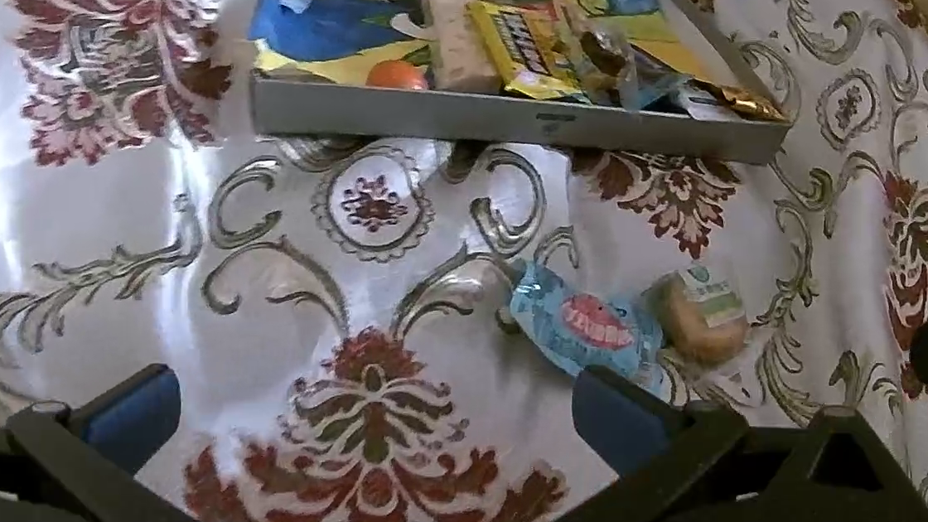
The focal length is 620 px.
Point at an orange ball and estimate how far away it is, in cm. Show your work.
Location: (398, 75)
Endpoints: (369, 72), (425, 76)
Apparent size = √((425 − 369)² + (76 − 72)²) = 56 px
Actual size ≈ 3.2 cm
Depth = focal length × actual size ÷ apparent size = 620 × 3.2 ÷ 56 = 35.4 cm
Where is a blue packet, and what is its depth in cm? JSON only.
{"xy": [584, 322], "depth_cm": 28.5}
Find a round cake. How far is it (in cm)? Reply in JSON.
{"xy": [704, 318], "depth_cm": 28.4}
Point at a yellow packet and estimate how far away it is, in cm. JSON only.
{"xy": [526, 49], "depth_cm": 35.5}
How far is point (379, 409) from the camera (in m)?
0.25
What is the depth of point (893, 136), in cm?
31.8
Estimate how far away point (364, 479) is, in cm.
22.7
